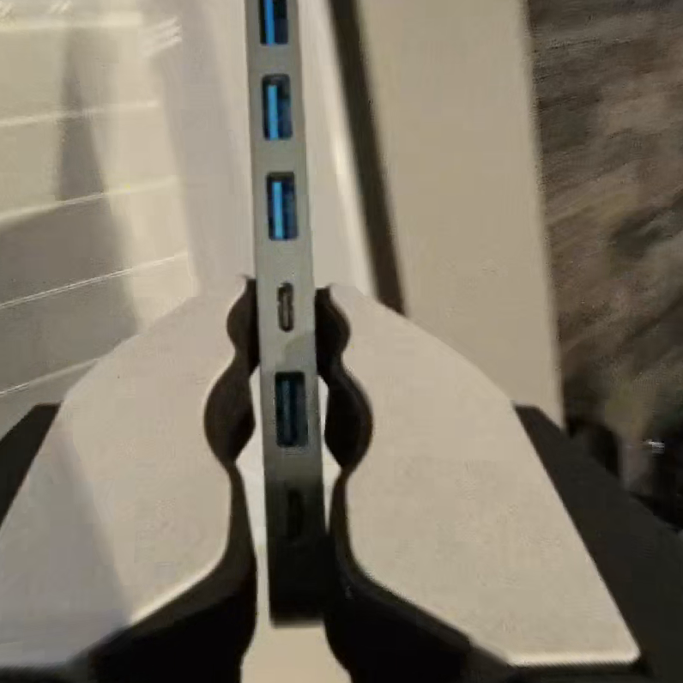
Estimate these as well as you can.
Between the spot at pixel x=208, y=596 and the grey USB hub at pixel x=282, y=243, the object deeper in the scene is the grey USB hub at pixel x=282, y=243.
Of the spot at pixel x=370, y=601 and the spot at pixel x=317, y=167, the camera is closer to the spot at pixel x=370, y=601.
Seen from the camera, the spot at pixel x=59, y=268 lies at a depth of 28.3 cm.
